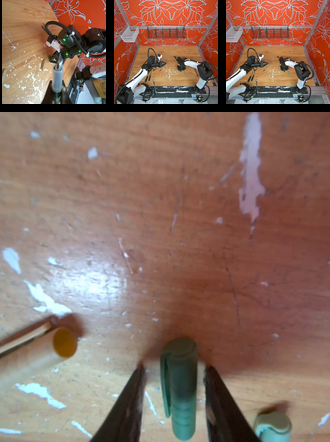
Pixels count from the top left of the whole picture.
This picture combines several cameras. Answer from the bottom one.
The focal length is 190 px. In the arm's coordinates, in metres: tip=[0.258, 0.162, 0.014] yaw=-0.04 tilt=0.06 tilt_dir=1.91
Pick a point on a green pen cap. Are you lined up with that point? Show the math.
Green pen cap: pixel (181, 397)
Where the gripper would land: (172, 377)
Offset right in the picture ≈ 0.004 m
Offset up in the picture ≈ -0.002 m
Picture right, in the arm's axes = (cos(yaw), sin(yaw)) = (cos(-0.04), sin(-0.04)) = (0.999, -0.040)
Picture up, in the arm's axes = (-sin(yaw), cos(yaw)) = (0.040, 0.999)
Move = offset right × picture right + offset up × picture up = 0.004 × (0.999, -0.040) + (-0.002) × (0.040, 0.999) = (0.004, -0.002) m
Target = tip + move = (0.258, 0.162) + (0.004, -0.002) = (0.262, 0.160) m
Distance to move = √(0.004² + (-0.002)²) = 0.004 m
Lined up (within 0.02 m)? 0.004 < 0.02, so yes
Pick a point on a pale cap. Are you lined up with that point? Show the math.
Pale cap: pixel (273, 426)
Where the gripper would land: (172, 377)
Offset right in the picture ≈ 0.054 m
Offset up in the picture ≈ -0.027 m
Picture right, in the arm's axes = (cos(yaw), sin(yaw)) = (cos(-0.04), sin(-0.04)) = (0.999, -0.040)
Picture up, in the arm's axes = (-sin(yaw), cos(yaw)) = (0.040, 0.999)
Move = offset right × picture right + offset up × picture up = 0.054 × (0.999, -0.040) + (-0.027) × (0.040, 0.999) = (0.053, -0.029) m
Target = tip + move = (0.258, 0.162) + (0.053, -0.029) = (0.311, 0.133) m
Distance to move = √(0.053² + (-0.029)²) = 0.060 m
Lined up (within 0.02 m)? 0.060 ≥ 0.02, so no
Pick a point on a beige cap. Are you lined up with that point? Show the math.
Beige cap: pixel (25, 363)
Where the gripper would land: (172, 377)
Offset right in the picture ≈ -0.062 m
Offset up in the picture ≈ 0.021 m
Picture right, in the arm's axes = (cos(yaw), sin(yaw)) = (cos(-0.04), sin(-0.04)) = (0.999, -0.040)
Picture up, in the arm's axes = (-sin(yaw), cos(yaw)) = (0.040, 0.999)
Move = offset right × picture right + offset up × picture up = -0.062 × (0.999, -0.040) + 0.021 × (0.040, 0.999) = (-0.061, 0.023) m
Target = tip + move = (0.258, 0.162) + (-0.061, 0.023) = (0.197, 0.185) m
Distance to move = √((-0.061)² + 0.023²) = 0.065 m
Lined up (within 0.02 m)? 0.065 ≥ 0.02, so no
